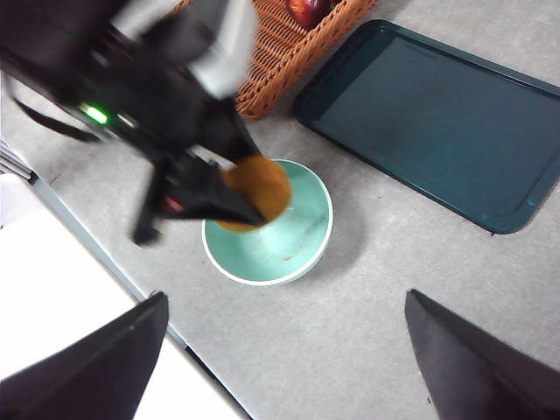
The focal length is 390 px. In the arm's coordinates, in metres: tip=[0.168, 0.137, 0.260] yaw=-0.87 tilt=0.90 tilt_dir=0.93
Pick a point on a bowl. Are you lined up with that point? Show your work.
Bowl: pixel (276, 253)
Spot straight below the gripper: (364, 378)
Error right in the image ≈ -0.076 m
Error up in the image ≈ 0.114 m
Image right, in the arm's axes = (cos(yaw), sin(yaw)) = (cos(-0.87), sin(-0.87)) = (0.645, -0.764)
Image up, in the arm's axes = (-sin(yaw), cos(yaw)) = (0.764, 0.645)
Move = error right × image right + error up × image up = -0.076 × (0.645, -0.764) + 0.114 × (0.764, 0.645) = (0.038, 0.132) m
Goal = tip + move = (0.168, 0.137) + (0.038, 0.132) = (0.206, 0.269) m
Length of the move = √(0.038² + 0.132²) = 0.137 m
Lined up (within 0.02 m)? 0.137 ≥ 0.02, so no
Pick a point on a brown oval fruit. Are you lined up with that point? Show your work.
Brown oval fruit: pixel (259, 179)
Spot straight below the gripper: (364, 378)
Error right in the image ≈ -0.053 m
Error up in the image ≈ 0.120 m
Image right, in the arm's axes = (cos(yaw), sin(yaw)) = (cos(-0.87), sin(-0.87)) = (0.645, -0.764)
Image up, in the arm's axes = (-sin(yaw), cos(yaw)) = (0.764, 0.645)
Move = error right × image right + error up × image up = -0.053 × (0.645, -0.764) + 0.120 × (0.764, 0.645) = (0.057, 0.118) m
Goal = tip + move = (0.168, 0.137) + (0.057, 0.118) = (0.225, 0.255) m
Length of the move = √(0.057² + 0.118²) = 0.131 m
Lined up (within 0.02 m)? 0.131 ≥ 0.02, so no
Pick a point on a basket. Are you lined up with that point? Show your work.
Basket: pixel (286, 61)
Spot straight below the gripper: (364, 378)
Error right in the image ≈ -0.048 m
Error up in the image ≈ 0.295 m
Image right, in the arm's axes = (cos(yaw), sin(yaw)) = (cos(-0.87), sin(-0.87)) = (0.645, -0.764)
Image up, in the arm's axes = (-sin(yaw), cos(yaw)) = (0.764, 0.645)
Move = error right × image right + error up × image up = -0.048 × (0.645, -0.764) + 0.295 × (0.764, 0.645) = (0.194, 0.227) m
Goal = tip + move = (0.168, 0.137) + (0.194, 0.227) = (0.362, 0.364) m
Length of the move = √(0.194² + 0.227²) = 0.299 m
Lined up (within 0.02 m)? 0.299 ≥ 0.02, so no
